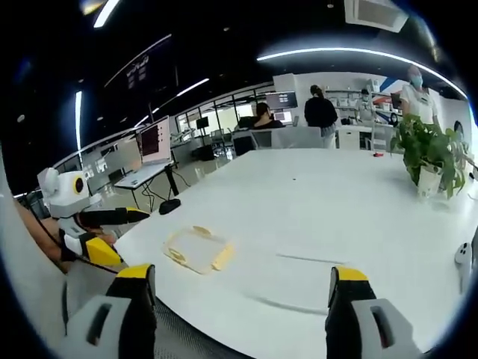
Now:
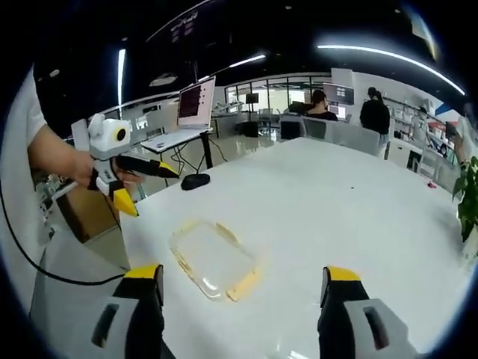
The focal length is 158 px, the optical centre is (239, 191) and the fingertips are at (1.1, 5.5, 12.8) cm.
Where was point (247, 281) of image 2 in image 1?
[223, 255]
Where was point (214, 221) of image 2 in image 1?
[191, 226]
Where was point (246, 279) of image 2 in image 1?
[222, 254]
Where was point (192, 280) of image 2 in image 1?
[185, 267]
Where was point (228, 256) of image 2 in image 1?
[207, 245]
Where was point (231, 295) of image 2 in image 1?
[215, 265]
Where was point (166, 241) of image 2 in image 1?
[159, 251]
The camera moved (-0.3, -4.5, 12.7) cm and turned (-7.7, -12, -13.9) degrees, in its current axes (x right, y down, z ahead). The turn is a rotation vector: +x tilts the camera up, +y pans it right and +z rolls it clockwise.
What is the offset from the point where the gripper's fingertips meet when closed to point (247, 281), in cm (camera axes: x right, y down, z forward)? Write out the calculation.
In image 1: (223, 255)
Lens distortion: too large to triangulate
Depth ≈ 21.0 cm
Right of the camera ≈ 1.2 cm
Down from the camera ≈ 13.5 cm
Offset = (right, down, depth) − fingertips = (1.2, 13.5, 21.0) − (1.1, 5.5, 12.8) = (0.1, 8.0, 8.2) cm
Would the fingertips close on that exact spot? no
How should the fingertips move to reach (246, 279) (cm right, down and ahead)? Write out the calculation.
In image 1: (222, 254)
Lens distortion: too large to triangulate
Depth ≈ 21.1 cm
Right of the camera ≈ 1.1 cm
Down from the camera ≈ 13.2 cm
Offset = (right, down, depth) − fingertips = (1.1, 13.2, 21.1) − (1.1, 5.5, 12.8) = (0.0, 7.7, 8.3) cm
Would the fingertips close on that exact spot? no
